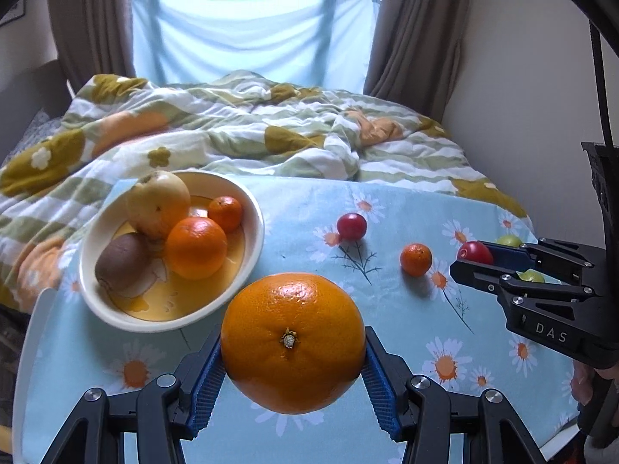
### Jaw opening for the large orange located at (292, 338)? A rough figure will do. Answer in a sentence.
The real width of the large orange located at (292, 338) is roughly 2 in.

